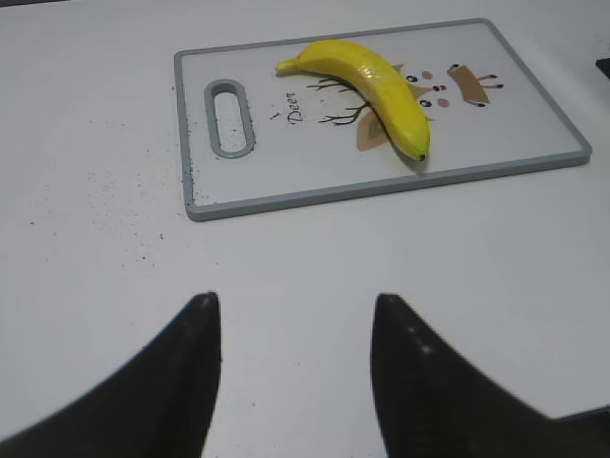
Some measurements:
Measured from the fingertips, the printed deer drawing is 0.358 m away.
